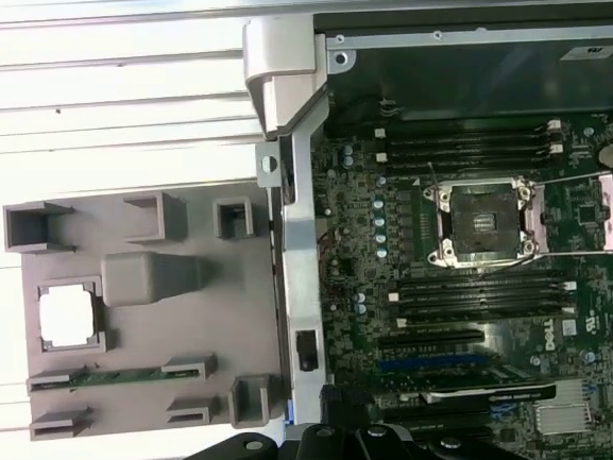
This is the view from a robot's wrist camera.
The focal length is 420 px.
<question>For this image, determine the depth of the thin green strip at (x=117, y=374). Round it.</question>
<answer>36 cm from the camera.</answer>
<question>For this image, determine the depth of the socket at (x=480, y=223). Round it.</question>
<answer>36 cm from the camera.</answer>
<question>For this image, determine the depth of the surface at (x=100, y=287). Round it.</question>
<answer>36 cm from the camera.</answer>
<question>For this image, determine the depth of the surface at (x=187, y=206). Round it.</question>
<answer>37 cm from the camera.</answer>
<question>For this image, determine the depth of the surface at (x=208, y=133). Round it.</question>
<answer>38 cm from the camera.</answer>
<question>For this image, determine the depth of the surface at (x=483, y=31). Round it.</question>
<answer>22 cm from the camera.</answer>
